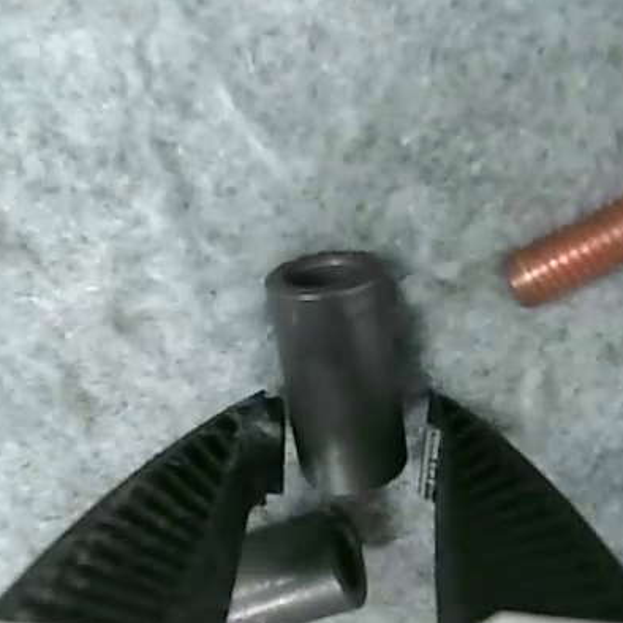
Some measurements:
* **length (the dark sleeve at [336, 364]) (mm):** 40
